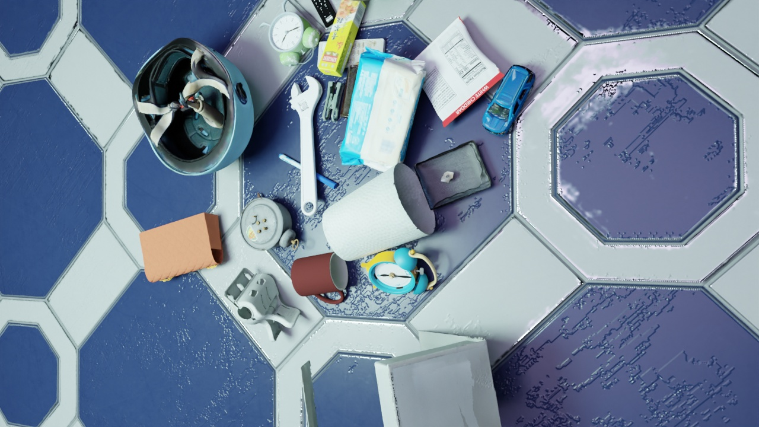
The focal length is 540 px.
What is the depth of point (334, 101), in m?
1.027
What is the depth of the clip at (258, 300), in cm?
104.2
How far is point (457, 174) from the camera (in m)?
0.928
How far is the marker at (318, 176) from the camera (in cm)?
106.4
